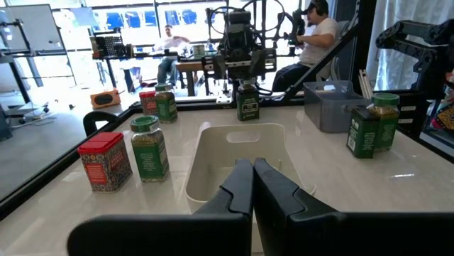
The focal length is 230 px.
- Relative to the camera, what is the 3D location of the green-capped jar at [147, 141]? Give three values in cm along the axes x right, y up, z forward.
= (-13.3, -1.6, 37.3)
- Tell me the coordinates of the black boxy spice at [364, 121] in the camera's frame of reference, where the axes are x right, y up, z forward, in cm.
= (25.1, 1.8, 42.1)
